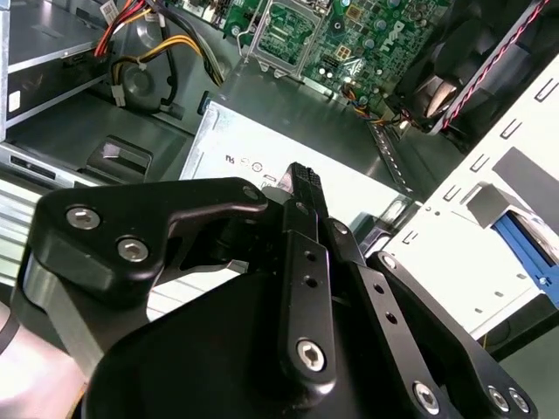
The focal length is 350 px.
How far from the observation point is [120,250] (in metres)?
0.07

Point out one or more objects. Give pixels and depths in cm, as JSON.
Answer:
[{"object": "disk", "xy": [527, 249], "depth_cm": 32.2}]

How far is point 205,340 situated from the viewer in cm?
6.6

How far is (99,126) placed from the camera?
30.3 cm

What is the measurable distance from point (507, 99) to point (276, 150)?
0.12 m

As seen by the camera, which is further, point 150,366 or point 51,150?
point 51,150

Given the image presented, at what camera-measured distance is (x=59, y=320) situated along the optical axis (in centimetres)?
7.2

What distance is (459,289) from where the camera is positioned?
483mm

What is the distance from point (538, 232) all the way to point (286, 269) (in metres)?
0.36

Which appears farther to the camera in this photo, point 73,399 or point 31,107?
point 73,399

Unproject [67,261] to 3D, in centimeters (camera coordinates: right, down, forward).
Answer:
(-4.1, 1.1, 6.7)

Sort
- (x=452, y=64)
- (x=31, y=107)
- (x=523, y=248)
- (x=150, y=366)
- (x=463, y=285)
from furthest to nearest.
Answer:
1. (x=463, y=285)
2. (x=523, y=248)
3. (x=31, y=107)
4. (x=452, y=64)
5. (x=150, y=366)

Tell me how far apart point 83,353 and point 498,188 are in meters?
0.42

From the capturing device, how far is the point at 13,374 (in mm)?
356

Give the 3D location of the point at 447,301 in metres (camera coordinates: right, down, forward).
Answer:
(0.245, 0.136, 0.497)

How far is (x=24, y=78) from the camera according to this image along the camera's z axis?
212 millimetres

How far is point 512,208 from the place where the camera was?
0.35 m

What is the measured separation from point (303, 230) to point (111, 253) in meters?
0.06
